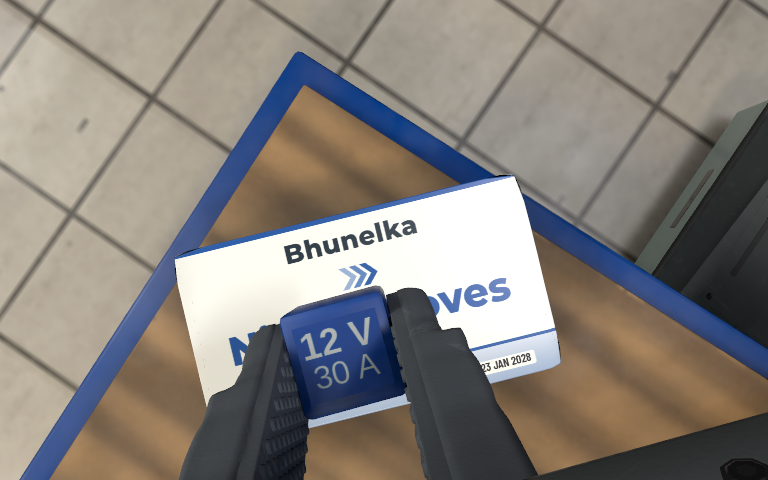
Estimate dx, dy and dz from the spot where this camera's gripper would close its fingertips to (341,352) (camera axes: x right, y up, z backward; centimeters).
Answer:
(0.0, 0.2, 2.1)

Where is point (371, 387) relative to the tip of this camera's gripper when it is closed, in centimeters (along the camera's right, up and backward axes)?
(0.7, -0.7, 2.2)

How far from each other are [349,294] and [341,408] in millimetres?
32

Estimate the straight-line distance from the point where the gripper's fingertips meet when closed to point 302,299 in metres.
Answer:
0.20

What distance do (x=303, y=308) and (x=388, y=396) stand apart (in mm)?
32

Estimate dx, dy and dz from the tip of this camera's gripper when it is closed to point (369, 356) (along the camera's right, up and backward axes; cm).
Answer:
(0.7, 0.1, 2.1)

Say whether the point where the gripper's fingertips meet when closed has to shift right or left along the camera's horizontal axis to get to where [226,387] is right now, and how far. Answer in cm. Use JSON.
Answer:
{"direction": "left", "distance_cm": 8.3}

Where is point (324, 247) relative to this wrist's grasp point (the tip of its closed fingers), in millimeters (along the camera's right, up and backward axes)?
(-25, 26, -195)

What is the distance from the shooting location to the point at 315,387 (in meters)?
0.16

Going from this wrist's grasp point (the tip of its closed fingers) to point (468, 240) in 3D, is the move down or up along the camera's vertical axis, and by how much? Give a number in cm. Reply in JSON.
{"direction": "up", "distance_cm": 3.0}

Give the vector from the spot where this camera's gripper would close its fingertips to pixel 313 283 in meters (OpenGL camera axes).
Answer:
(-0.032, 0.004, -0.195)

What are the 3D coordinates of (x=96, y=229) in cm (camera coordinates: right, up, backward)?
(-62.3, 2.3, -137.4)

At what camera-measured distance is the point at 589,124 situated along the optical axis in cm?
138.3

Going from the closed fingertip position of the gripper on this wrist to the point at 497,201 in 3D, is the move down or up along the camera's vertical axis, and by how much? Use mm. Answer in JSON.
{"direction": "up", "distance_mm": 53}

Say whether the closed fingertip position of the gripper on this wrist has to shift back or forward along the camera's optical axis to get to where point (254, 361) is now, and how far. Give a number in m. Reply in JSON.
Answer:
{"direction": "back", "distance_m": 0.027}

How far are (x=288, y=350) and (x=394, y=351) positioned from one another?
0.03 m

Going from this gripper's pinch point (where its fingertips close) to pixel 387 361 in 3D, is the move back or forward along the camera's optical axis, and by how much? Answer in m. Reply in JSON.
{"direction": "back", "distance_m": 0.021}

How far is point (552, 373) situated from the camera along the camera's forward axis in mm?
443

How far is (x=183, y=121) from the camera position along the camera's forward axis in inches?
54.30

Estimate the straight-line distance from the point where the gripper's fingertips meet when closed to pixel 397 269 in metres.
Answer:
0.20
